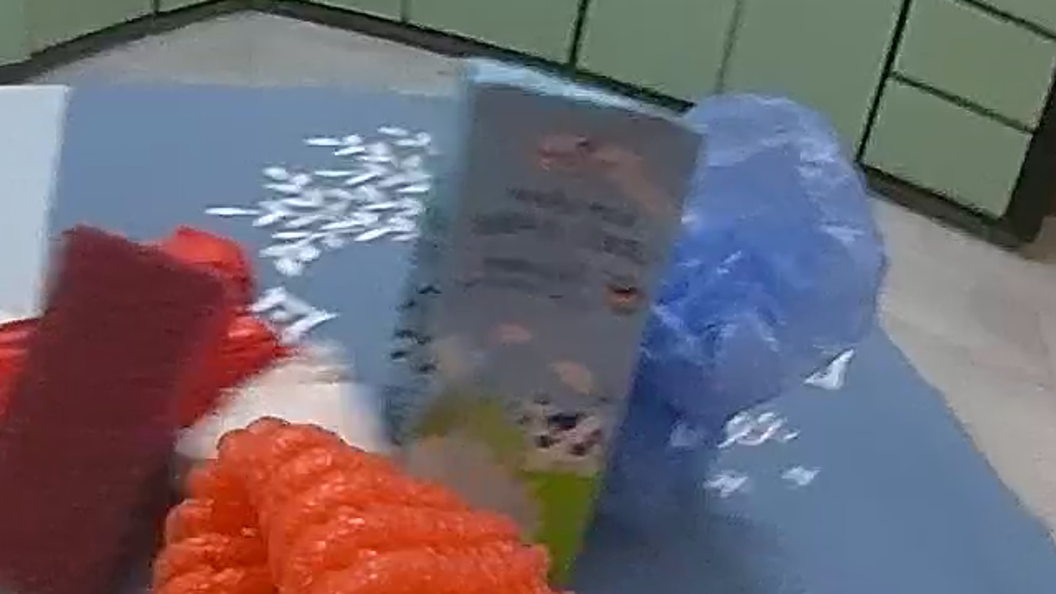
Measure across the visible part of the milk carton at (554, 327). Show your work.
True span ≈ 5.2 cm
Edge pixels: (408, 286), (637, 351)
Apparent span = √((637 − 408)² + (351 − 286)²) = 238 px
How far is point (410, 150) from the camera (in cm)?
46.6
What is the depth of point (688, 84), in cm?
220.5
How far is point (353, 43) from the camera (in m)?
2.450
